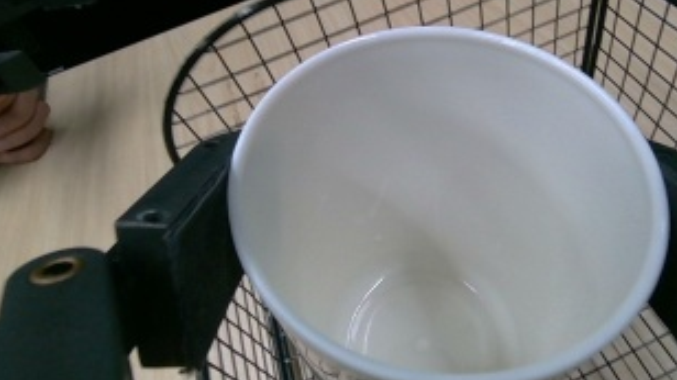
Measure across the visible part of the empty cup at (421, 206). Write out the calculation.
Actual size ~ 6.4 cm
Edge pixels: (229, 206), (667, 206)
Size in the image = 667 - 229 = 438 px
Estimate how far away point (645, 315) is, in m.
0.22
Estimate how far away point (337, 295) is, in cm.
11.2
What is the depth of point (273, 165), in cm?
8.5
